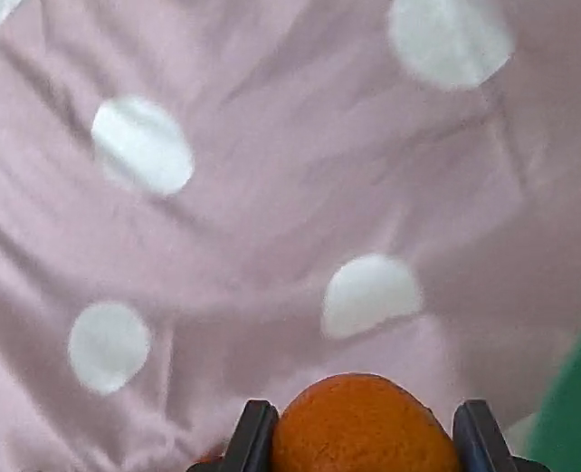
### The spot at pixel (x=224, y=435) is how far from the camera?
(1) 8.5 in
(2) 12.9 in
2

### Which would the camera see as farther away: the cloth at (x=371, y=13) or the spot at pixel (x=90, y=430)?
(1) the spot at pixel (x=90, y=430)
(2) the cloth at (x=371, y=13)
1

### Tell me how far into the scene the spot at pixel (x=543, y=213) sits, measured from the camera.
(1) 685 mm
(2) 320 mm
2

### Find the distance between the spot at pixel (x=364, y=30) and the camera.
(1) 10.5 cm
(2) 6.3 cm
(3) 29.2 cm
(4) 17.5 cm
3

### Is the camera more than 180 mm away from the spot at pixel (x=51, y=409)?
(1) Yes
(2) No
1

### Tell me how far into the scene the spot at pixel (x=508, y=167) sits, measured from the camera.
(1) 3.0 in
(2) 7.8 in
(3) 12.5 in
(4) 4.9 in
3

